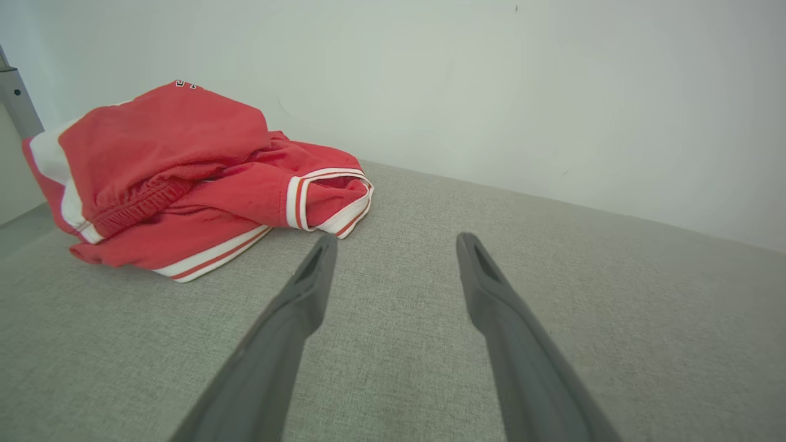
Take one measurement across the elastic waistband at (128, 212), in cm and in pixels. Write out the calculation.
Physical size ≈ 6.9 cm
Opposite edges: (99, 231), (182, 179)
Apparent size = √((182 - 99)² + (231 - 179)²) = 98 px
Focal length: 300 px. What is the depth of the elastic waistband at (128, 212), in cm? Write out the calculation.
Depth = focal length × physical size / apparent size = 300 × 6.9 / 98 = 21.1 cm
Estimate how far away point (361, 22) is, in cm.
50.7
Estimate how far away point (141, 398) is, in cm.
16.1
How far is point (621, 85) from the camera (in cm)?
49.4
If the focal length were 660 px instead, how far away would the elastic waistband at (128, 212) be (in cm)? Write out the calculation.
Depth = focal length × physical size / apparent size = 660 × 6.9 / 98 = 46.5 cm
